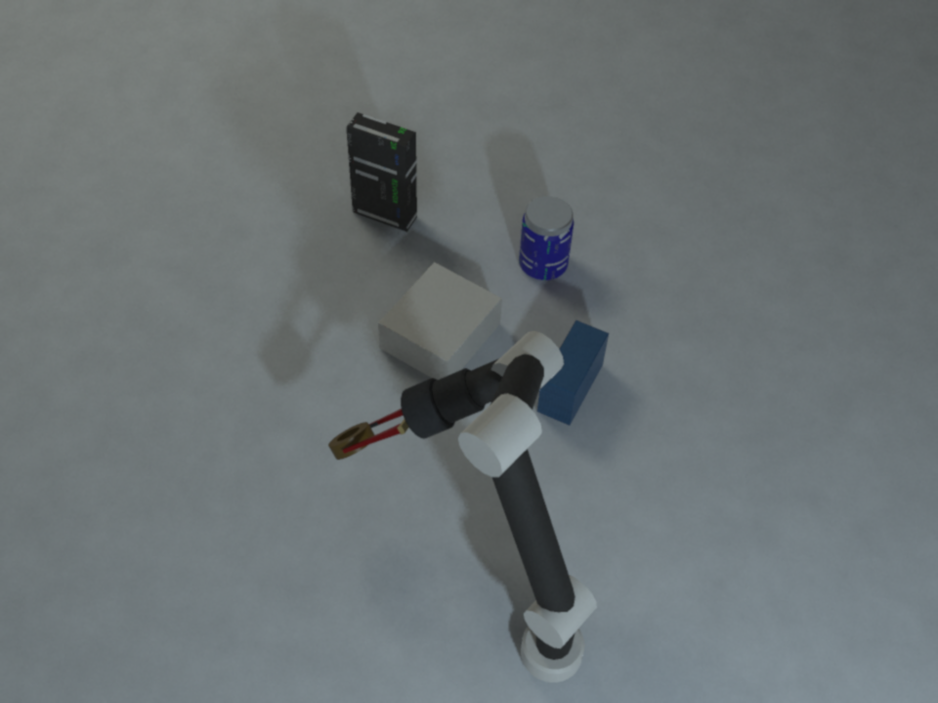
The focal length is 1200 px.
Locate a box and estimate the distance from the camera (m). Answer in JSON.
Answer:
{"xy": [440, 322], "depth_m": 1.679}

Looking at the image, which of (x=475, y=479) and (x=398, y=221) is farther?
(x=398, y=221)

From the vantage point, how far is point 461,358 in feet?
5.525

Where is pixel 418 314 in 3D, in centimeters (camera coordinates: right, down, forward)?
(-7.1, -5.1, 168.6)

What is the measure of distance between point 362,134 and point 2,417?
24.99 inches

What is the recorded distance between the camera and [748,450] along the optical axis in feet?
5.374

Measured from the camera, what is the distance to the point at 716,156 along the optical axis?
6.486 feet

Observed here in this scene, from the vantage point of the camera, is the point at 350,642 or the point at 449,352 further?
the point at 449,352

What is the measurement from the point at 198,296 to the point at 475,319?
0.418 meters

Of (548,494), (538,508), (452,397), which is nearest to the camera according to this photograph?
(538,508)

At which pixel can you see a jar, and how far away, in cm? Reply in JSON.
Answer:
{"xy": [546, 237], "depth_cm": 173.0}

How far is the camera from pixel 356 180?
71.54 inches

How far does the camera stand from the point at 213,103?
202.2 cm

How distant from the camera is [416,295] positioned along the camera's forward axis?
170.7 centimetres

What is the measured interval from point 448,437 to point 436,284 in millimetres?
230

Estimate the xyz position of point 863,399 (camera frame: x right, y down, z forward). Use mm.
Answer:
(555, 68, 1694)

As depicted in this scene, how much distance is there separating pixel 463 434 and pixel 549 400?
47.3cm

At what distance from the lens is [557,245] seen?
5.715 ft

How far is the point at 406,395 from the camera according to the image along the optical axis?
141.3cm
